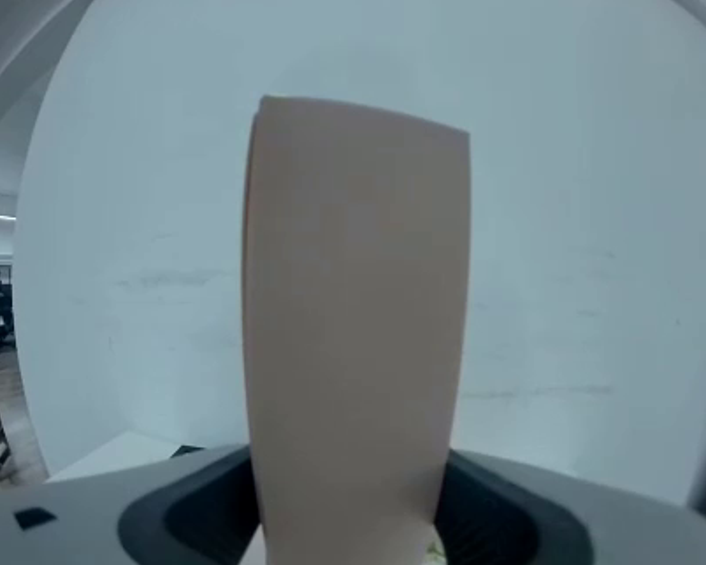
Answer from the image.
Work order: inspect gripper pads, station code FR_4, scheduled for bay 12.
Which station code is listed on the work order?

The station code listed is FR_4.

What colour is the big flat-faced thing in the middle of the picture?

Dull brownish beige

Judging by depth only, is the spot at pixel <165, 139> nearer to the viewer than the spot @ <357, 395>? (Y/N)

N

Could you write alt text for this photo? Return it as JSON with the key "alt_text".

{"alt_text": "Wrist-camera view of a gripper with a tall, plain rectangular object between its jaws, in front of a pale, scuffed wall."}

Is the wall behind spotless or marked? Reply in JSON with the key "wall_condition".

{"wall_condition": "marked"}

